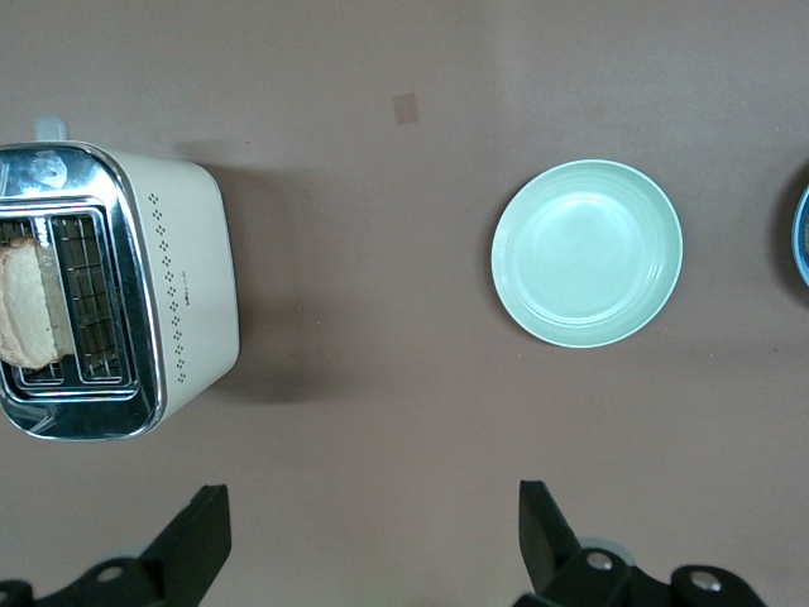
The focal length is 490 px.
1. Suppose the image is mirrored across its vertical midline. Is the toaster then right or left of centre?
right
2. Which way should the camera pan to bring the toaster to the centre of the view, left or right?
left
